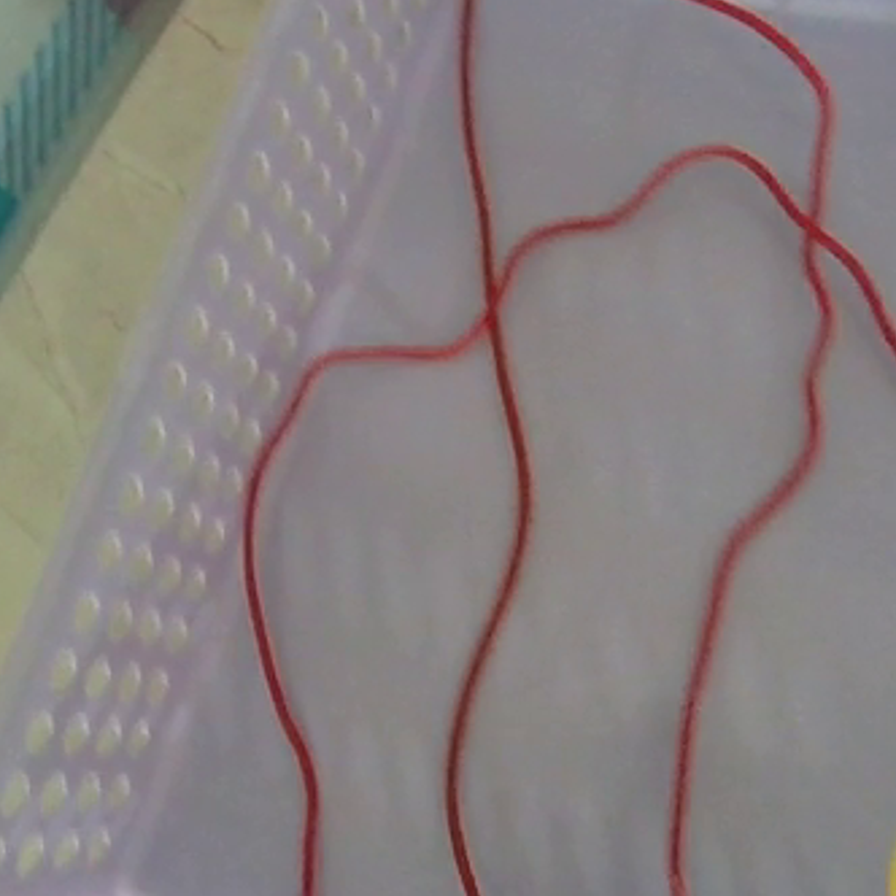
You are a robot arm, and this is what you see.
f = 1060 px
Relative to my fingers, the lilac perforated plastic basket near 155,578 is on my left.
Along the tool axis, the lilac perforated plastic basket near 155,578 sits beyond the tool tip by 6.4 in.
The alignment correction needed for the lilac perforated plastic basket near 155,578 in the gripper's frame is 2.0 in left and 3.1 in down.
